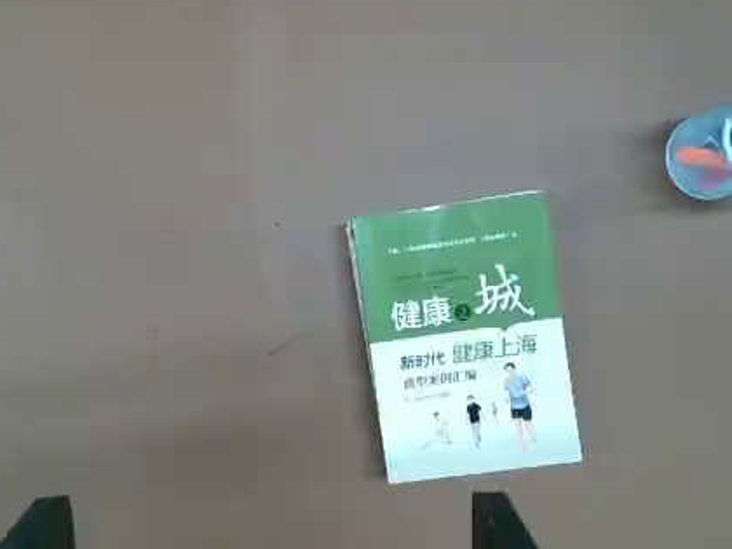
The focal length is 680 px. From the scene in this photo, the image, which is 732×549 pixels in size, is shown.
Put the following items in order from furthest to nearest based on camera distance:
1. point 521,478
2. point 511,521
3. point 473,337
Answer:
point 521,478 → point 473,337 → point 511,521

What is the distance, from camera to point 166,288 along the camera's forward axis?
63.1 cm

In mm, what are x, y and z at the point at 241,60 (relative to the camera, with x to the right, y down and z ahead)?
(-119, -205, 633)

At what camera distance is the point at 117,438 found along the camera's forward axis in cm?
62.9

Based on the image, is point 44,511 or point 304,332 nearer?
point 44,511

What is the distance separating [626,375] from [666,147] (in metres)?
0.220

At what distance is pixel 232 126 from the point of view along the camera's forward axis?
0.633m

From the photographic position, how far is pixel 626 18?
25.84 inches

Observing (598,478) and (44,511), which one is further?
(598,478)

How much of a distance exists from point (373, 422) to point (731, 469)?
342 millimetres

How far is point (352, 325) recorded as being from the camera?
641mm

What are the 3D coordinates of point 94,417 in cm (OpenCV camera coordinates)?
(-25.9, 13.7, 62.8)

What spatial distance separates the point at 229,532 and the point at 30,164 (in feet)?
1.311

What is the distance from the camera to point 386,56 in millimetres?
642

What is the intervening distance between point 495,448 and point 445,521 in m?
0.097

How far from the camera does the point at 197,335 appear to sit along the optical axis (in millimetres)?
633

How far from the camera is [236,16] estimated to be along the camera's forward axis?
63.2 cm

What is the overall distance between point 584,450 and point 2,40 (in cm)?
68.0

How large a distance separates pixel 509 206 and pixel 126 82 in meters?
0.377

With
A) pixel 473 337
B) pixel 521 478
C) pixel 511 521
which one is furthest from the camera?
pixel 521 478

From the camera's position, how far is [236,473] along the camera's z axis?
63.7cm

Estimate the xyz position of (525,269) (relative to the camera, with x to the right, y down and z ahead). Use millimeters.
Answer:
(140, -5, 608)
